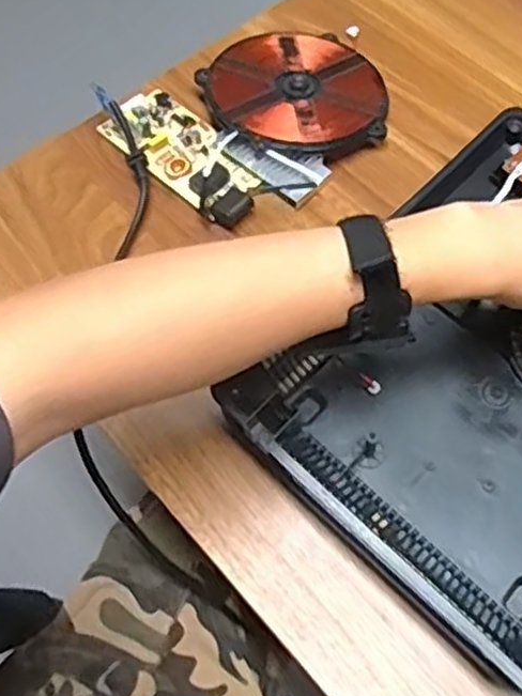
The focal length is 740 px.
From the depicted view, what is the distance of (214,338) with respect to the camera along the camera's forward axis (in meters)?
0.36

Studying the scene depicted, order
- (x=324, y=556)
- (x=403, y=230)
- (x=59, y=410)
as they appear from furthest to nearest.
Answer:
(x=324, y=556) → (x=403, y=230) → (x=59, y=410)

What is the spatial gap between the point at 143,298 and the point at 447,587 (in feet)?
0.87

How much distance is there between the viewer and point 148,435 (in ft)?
1.76

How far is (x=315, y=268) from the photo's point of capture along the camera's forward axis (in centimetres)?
37.1

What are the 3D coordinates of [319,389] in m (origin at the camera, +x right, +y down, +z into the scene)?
(0.041, 0.028, 0.526)

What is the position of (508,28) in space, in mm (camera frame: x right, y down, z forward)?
(243, -315, 681)

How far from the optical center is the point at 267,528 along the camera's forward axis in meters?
0.51

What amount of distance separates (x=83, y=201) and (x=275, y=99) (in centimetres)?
18.4

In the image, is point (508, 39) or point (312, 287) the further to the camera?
point (508, 39)

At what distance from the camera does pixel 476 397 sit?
1.676 feet

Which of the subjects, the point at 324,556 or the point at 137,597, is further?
the point at 137,597

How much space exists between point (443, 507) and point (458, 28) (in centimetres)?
47.2

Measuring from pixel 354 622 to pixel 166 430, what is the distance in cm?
17.6

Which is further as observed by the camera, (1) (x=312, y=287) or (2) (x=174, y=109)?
(2) (x=174, y=109)

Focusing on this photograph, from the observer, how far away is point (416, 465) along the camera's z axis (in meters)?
0.49

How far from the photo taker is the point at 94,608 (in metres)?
0.66

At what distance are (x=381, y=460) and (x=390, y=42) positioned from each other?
424 millimetres

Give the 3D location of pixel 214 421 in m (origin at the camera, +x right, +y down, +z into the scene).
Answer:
(-0.031, 0.049, 0.537)

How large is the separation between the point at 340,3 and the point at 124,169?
0.27 metres

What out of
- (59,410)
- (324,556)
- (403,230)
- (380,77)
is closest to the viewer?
(59,410)

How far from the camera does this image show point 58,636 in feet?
2.14

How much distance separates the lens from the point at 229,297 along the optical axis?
0.36 m
